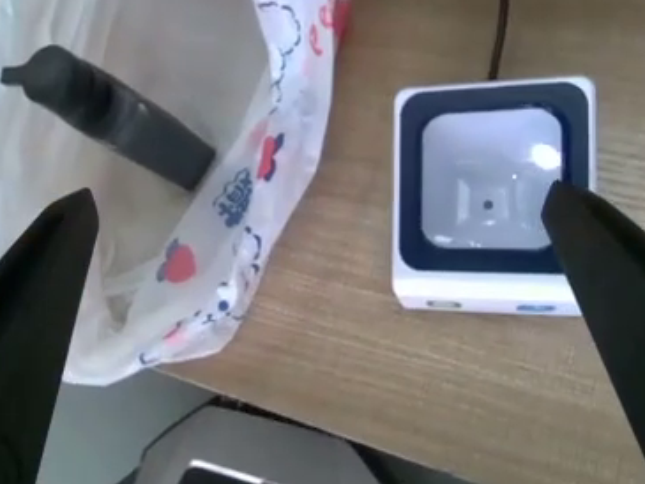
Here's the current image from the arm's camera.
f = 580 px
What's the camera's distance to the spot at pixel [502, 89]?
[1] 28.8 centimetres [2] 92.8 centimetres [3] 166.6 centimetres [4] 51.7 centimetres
[1] 28.8 centimetres
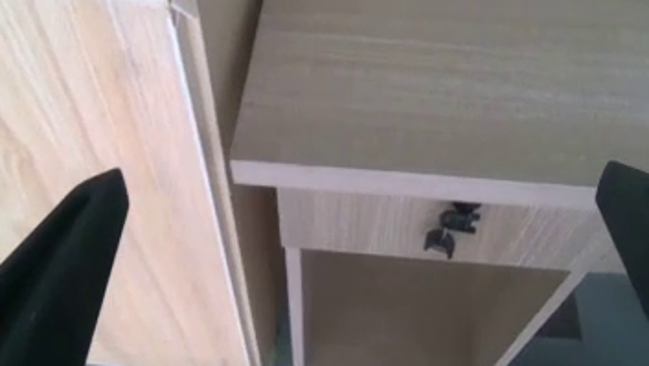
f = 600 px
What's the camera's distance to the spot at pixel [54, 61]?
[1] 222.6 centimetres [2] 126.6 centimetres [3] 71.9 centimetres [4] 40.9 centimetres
[4] 40.9 centimetres
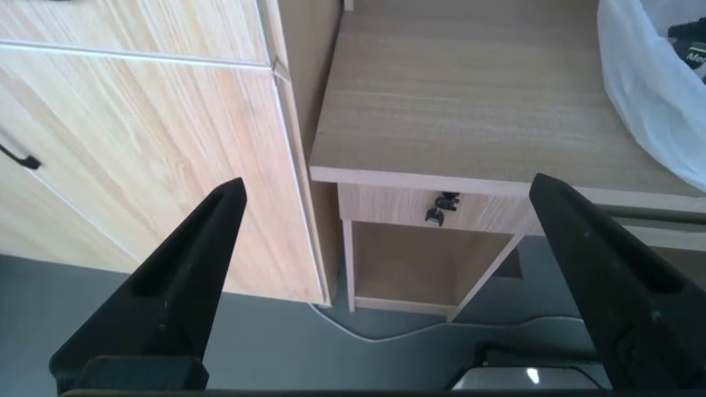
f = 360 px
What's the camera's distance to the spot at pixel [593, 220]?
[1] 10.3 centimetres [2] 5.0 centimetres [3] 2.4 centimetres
[1] 10.3 centimetres
